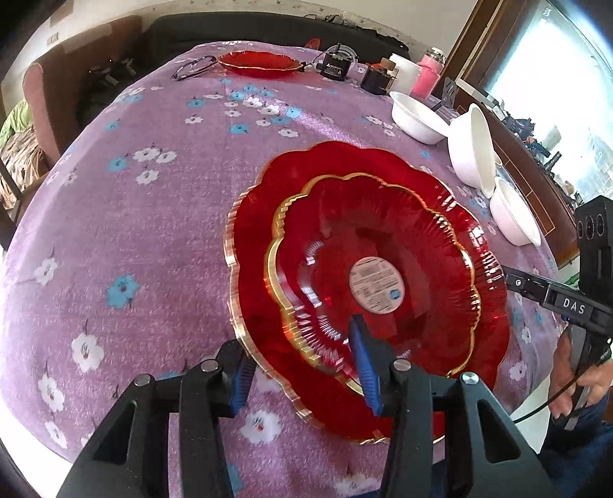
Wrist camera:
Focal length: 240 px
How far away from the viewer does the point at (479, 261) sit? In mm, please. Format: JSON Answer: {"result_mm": 160}
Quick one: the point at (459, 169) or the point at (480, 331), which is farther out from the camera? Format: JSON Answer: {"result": "point at (459, 169)"}
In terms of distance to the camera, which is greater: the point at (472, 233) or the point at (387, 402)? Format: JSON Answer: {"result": "point at (472, 233)"}
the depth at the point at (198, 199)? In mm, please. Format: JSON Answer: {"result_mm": 161}
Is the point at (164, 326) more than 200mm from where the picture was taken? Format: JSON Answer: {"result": false}
